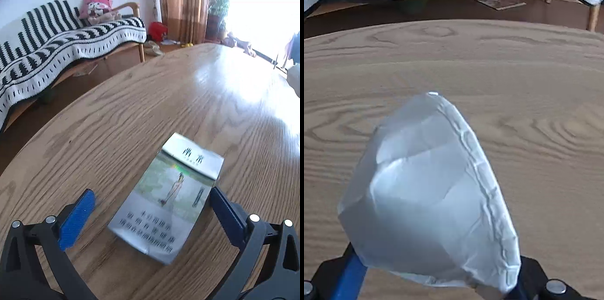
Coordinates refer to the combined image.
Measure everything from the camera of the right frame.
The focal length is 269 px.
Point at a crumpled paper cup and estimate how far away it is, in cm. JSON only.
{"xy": [429, 190], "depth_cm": 7.5}
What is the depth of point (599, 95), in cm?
23.3
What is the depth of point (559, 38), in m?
0.294
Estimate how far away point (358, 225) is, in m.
0.085
